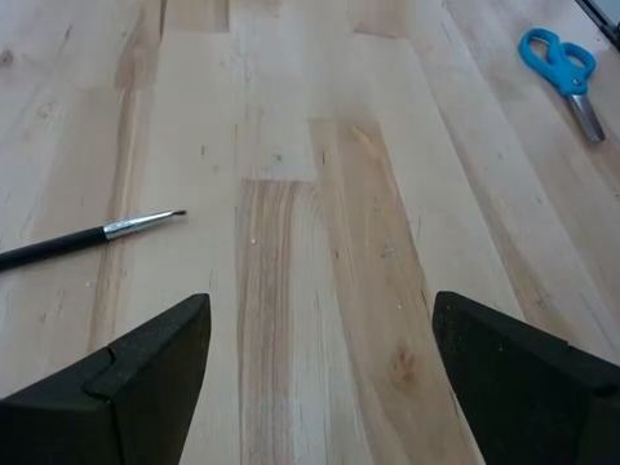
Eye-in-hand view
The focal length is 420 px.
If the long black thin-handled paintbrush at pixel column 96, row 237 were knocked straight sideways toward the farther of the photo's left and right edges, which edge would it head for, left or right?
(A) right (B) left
A
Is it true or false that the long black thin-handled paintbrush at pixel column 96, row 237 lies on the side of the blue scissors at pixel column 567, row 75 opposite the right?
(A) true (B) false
A
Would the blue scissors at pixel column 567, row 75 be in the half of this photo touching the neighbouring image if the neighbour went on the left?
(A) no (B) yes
A
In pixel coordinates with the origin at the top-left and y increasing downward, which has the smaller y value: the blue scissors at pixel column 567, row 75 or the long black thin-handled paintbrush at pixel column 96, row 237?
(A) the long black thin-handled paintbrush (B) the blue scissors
B
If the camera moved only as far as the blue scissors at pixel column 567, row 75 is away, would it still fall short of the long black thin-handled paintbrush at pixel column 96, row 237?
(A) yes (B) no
B
